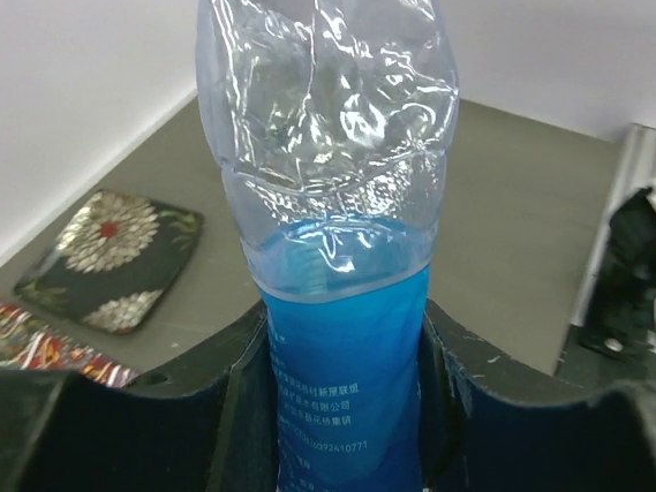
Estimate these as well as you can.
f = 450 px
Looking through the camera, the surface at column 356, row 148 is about 10.3 cm away.
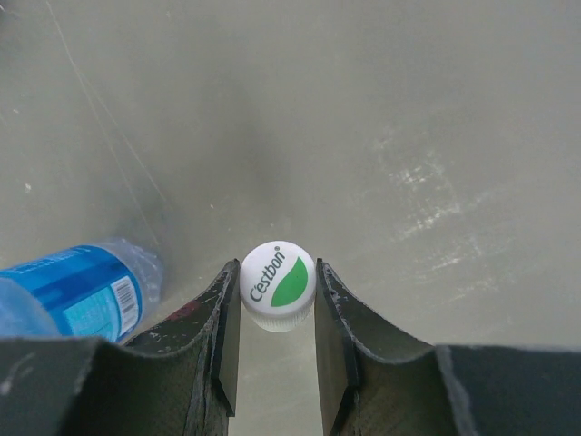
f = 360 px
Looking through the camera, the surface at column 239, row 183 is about 23.9 cm away.
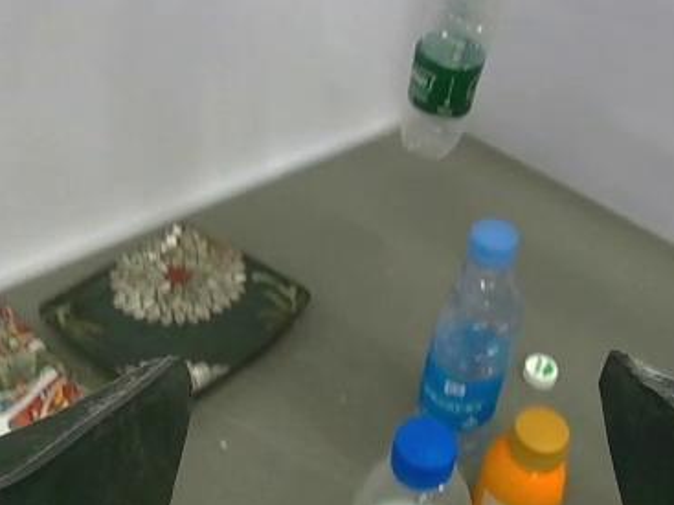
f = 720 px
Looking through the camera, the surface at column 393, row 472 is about 33.4 cm away.
